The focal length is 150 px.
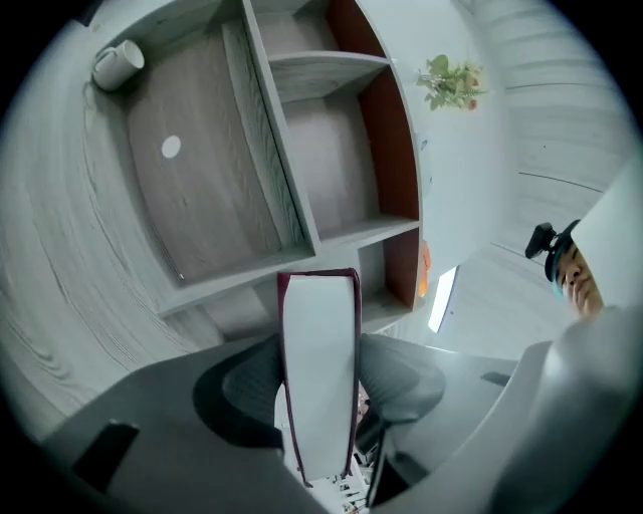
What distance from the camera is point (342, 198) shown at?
0.344 m

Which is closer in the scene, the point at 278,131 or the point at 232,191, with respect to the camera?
the point at 278,131

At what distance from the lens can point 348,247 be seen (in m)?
0.247

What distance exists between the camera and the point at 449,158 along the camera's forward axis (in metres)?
0.363

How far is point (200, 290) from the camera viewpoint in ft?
0.706

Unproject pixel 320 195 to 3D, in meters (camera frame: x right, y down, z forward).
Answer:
(-0.001, -0.140, 0.331)

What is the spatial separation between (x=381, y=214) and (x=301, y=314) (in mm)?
355

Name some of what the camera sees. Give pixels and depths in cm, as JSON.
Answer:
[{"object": "white page block", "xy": [319, 381], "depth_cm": 8.7}]

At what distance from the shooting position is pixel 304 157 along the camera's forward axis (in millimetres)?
291

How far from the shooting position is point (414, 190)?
9.78 inches

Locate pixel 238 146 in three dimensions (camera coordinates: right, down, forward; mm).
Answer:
(-169, -225, 246)

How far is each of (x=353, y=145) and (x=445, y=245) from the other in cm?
50.7

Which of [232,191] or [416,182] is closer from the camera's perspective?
[416,182]

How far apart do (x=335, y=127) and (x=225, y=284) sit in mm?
387

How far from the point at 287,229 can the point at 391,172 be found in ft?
0.840

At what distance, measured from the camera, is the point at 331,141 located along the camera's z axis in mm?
288

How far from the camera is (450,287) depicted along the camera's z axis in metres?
1.426
